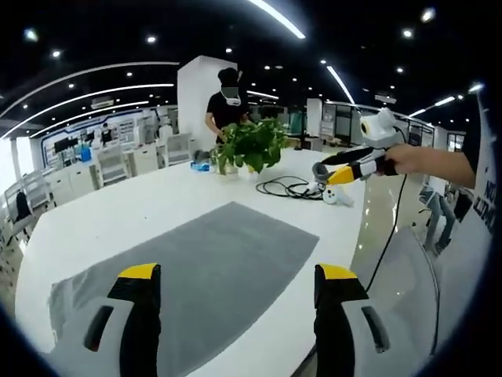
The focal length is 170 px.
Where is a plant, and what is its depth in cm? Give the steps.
Location: (253, 144)
Endpoints: (245, 122), (251, 167)
Size in pixels = sqrt((251 - 245)**2 + (167 - 122)**2) = 45 px
Real size ~ 20.5 cm
Distance from the camera = focal length * real size / size in pixels = 170 * 20.5 / 45 = 77.4 cm
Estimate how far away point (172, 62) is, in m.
2.895
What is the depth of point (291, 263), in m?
0.338
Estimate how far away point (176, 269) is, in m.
0.316
